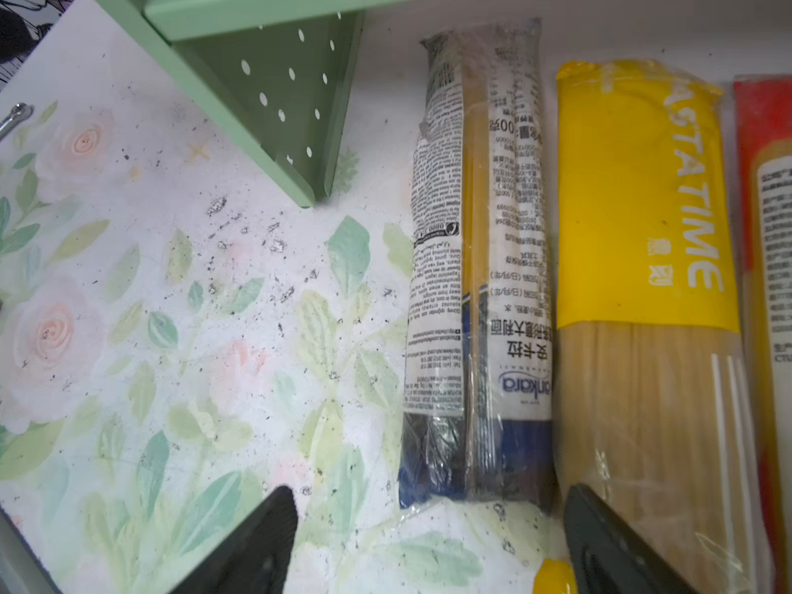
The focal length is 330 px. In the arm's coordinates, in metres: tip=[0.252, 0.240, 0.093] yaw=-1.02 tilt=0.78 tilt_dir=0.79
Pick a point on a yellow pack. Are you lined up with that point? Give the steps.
Yellow pack: at (645, 269)
Going straight down, the gripper lands at: (454, 475)
Gap right in the image ≈ 0.087 m
Gap up in the image ≈ 0.081 m
Image right, in the arm's axes = (cos(yaw), sin(yaw)) = (cos(-1.02), sin(-1.02)) = (0.523, -0.852)
Image up, in the arm's axes = (-sin(yaw), cos(yaw)) = (0.852, 0.523)
Move = gap right × image right + gap up × image up = 0.087 × (0.523, -0.852) + 0.081 × (0.852, 0.523) = (0.115, -0.032) m
New position = tip + move = (0.252, 0.240) + (0.115, -0.032) = (0.367, 0.208) m
Distance to move = √(0.115² + (-0.032)²) = 0.119 m
Lined up (within 0.02 m)? 0.119 ≥ 0.02, so no
